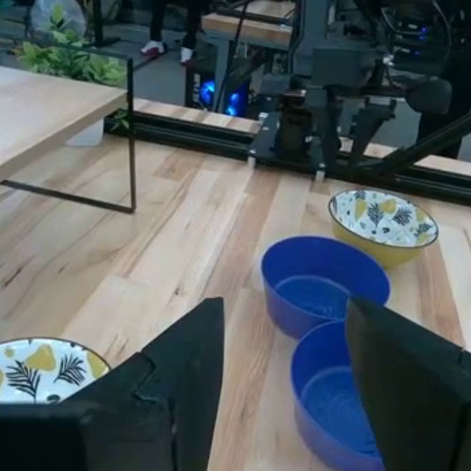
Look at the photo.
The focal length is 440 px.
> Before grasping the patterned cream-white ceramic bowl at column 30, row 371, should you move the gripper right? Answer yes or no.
no
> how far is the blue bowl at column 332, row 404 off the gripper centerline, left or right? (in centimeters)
right: 5.4
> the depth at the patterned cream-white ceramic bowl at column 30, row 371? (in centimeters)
29.2
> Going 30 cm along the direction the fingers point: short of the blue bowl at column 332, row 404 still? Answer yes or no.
no
